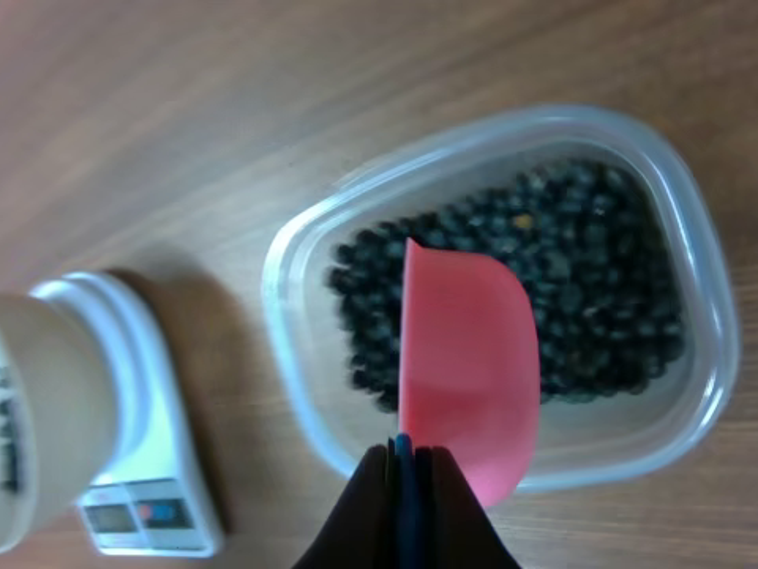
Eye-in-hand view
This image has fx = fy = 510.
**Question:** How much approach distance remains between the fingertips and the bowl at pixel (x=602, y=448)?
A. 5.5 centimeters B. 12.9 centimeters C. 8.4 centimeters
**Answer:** A.

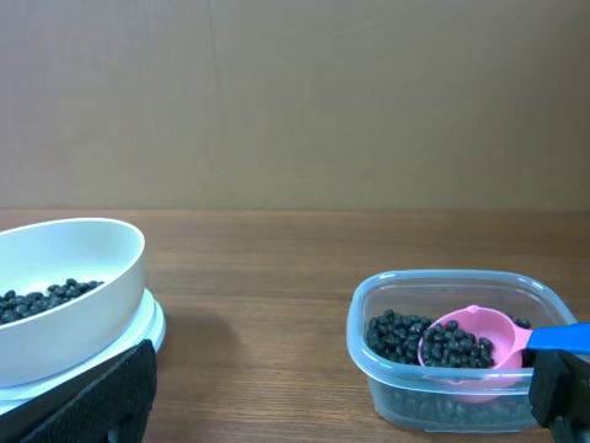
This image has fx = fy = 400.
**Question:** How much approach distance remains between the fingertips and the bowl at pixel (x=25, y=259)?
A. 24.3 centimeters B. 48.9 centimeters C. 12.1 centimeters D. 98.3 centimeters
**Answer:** A.

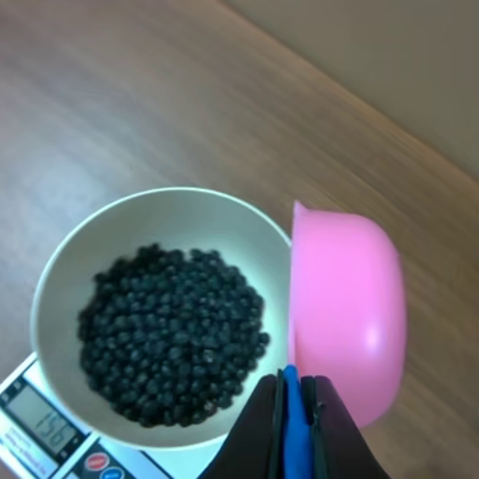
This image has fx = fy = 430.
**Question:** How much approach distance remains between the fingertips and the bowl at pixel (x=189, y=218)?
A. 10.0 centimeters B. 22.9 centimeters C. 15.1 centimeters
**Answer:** B.

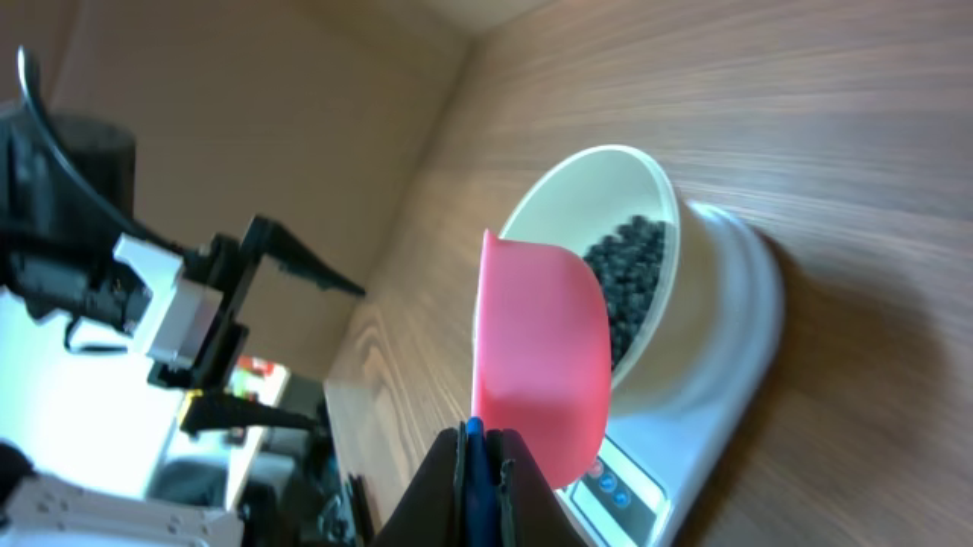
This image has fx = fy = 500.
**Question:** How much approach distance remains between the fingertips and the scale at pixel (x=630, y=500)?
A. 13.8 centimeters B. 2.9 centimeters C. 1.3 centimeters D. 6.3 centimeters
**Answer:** A.

